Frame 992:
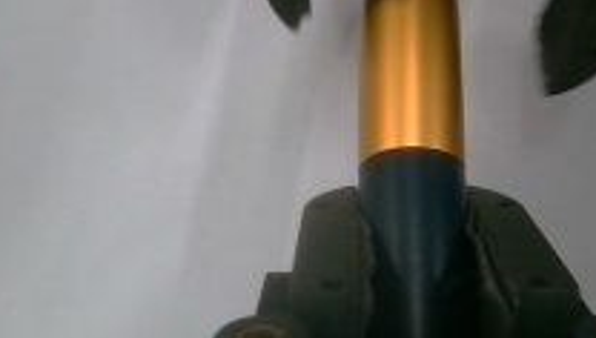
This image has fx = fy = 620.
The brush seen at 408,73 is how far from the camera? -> From the lens, the brush seen at 408,73 is about 8.7cm away.
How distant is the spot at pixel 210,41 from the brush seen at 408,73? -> The actual distance between the brush seen at 408,73 and the spot at pixel 210,41 is close to 8.1cm.
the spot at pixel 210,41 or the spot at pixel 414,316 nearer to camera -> For the spot at pixel 210,41 versus the spot at pixel 414,316, closer to the camera is the spot at pixel 414,316.
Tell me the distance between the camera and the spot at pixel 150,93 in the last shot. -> The z-distance from the camera to the spot at pixel 150,93 in the last shot is 15.1cm.
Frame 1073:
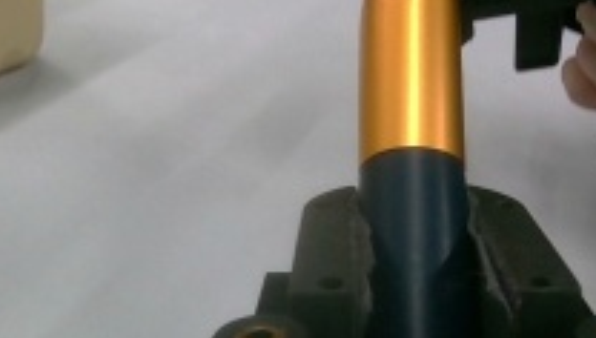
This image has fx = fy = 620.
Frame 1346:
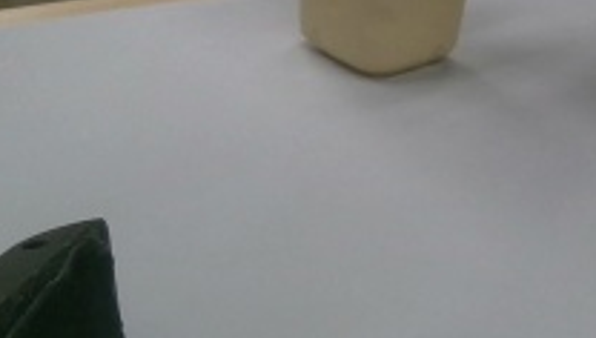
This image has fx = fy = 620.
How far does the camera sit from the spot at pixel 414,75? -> The spot at pixel 414,75 lies at roughly 37.5cm from the camera.
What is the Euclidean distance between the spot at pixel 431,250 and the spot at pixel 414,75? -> distance from the spot at pixel 431,250 to the spot at pixel 414,75 is roughly 16.6cm
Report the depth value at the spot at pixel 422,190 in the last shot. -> From the look of it, the spot at pixel 422,190 in the last shot is 27.1cm from the camera.
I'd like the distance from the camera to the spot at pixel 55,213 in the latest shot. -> The distance between the lens and the spot at pixel 55,213 in the latest shot is 24.7cm.
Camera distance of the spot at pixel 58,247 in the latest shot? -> The depth of the spot at pixel 58,247 in the latest shot is 8.1cm.
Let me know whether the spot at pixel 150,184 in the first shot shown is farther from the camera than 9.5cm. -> yes
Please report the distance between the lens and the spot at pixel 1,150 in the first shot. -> The scene depth at the spot at pixel 1,150 in the first shot is 14.3cm.
